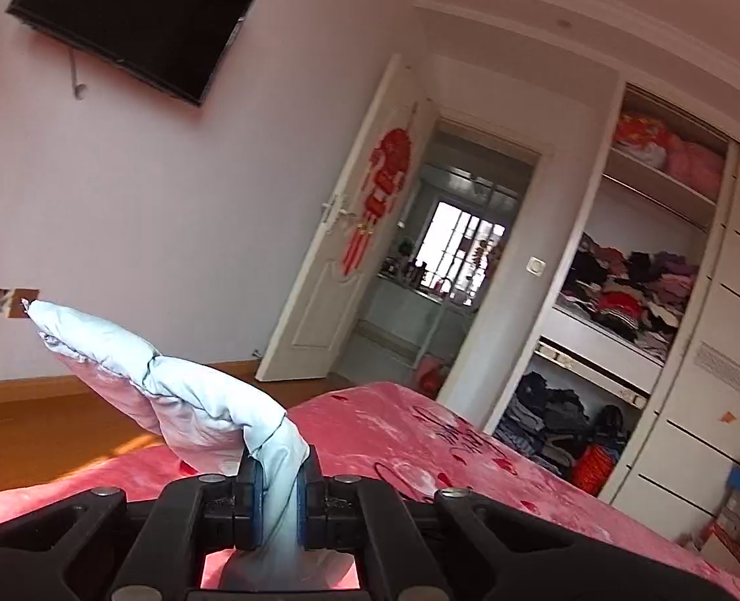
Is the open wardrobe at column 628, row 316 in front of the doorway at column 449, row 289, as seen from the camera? Yes
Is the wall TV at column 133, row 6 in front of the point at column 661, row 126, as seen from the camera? Yes
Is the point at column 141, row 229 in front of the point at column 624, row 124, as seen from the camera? Yes
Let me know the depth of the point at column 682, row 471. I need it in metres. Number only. 1.95
